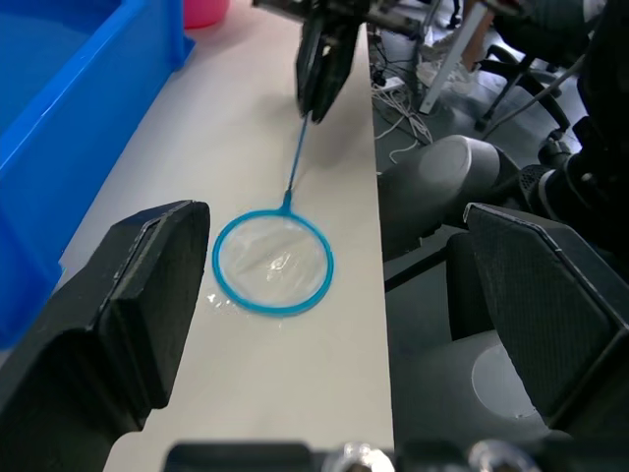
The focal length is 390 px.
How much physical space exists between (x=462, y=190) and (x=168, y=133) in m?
0.328

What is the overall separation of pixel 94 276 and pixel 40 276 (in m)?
0.146

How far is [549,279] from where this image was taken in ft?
0.220

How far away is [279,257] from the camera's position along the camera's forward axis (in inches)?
8.76

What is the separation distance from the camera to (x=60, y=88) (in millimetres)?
161

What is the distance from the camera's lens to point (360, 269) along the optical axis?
23.4 cm

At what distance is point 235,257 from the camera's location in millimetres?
218

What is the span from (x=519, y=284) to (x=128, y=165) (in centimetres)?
23.1

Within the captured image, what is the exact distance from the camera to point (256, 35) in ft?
1.171

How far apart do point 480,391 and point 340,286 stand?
0.160 m

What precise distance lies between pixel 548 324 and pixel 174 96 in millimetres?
286

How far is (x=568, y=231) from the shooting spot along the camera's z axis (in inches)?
2.88

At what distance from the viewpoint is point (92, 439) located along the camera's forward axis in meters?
0.060

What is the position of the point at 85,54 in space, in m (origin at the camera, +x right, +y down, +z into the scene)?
(-0.106, -0.085, 0.178)

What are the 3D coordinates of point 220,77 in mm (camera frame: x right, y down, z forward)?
(-74, -127, 307)

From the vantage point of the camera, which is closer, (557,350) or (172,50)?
(557,350)

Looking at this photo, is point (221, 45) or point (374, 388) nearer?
point (374, 388)

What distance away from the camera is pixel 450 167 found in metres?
0.444

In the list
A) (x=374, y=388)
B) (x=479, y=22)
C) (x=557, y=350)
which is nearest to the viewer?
(x=557, y=350)

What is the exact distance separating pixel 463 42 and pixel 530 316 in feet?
4.491

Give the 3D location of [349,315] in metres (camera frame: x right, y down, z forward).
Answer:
(0.021, 0.044, 0.217)

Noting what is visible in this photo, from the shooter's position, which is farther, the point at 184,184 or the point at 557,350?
the point at 184,184

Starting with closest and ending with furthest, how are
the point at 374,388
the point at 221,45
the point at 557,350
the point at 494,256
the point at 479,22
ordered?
the point at 557,350, the point at 494,256, the point at 374,388, the point at 221,45, the point at 479,22
